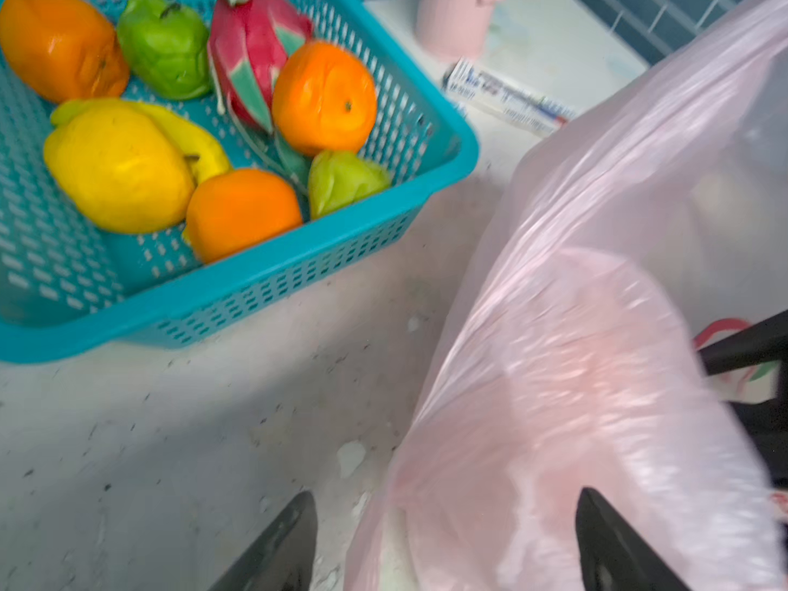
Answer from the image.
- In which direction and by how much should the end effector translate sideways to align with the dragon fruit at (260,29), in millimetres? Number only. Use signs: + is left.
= 135
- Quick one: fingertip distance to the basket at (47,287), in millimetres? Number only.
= 222
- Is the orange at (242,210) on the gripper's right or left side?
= left
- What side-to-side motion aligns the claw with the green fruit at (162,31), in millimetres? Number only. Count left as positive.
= 219
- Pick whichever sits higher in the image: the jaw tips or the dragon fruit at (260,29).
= the dragon fruit at (260,29)
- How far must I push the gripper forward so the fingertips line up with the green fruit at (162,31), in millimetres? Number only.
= 290
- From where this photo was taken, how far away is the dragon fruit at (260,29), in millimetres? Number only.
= 276
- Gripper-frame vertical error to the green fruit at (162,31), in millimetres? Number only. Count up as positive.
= 134
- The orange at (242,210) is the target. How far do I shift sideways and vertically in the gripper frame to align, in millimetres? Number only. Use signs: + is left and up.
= [130, 27]
